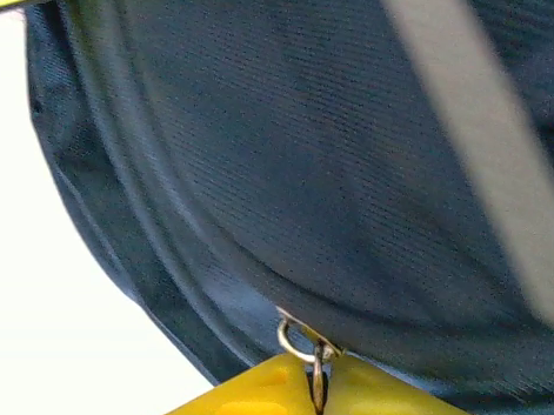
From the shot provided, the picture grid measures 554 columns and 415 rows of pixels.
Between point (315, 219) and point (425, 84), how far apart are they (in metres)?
0.030

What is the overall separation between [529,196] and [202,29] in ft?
0.232

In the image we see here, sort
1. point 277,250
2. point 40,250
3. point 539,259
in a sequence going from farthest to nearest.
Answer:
point 40,250 → point 277,250 → point 539,259

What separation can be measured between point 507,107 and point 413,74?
0.60 inches

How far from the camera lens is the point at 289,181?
0.088m

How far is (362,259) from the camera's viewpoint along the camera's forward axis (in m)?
0.081

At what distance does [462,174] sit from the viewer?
6.9 centimetres

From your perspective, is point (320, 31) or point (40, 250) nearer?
point (320, 31)

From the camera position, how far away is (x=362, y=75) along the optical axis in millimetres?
77

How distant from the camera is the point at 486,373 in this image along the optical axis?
7.0 centimetres

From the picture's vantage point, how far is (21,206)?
0.292 meters

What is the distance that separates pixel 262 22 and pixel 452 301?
62 millimetres

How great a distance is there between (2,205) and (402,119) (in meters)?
0.295

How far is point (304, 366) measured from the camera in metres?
0.085

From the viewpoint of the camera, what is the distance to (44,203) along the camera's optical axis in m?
0.284

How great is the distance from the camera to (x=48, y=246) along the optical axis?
11.03 inches

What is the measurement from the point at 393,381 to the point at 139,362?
0.201m

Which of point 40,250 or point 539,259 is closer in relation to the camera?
point 539,259

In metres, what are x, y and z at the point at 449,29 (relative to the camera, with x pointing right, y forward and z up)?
(0.026, 0.069, 0.027)

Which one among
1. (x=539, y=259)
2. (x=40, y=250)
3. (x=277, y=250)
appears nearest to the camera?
(x=539, y=259)

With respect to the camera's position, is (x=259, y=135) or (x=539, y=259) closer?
(x=539, y=259)

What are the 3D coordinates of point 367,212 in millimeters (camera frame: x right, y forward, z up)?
(16, 79, -1)

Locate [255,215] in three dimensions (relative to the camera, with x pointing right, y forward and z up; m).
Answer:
(-0.004, 0.091, -0.002)
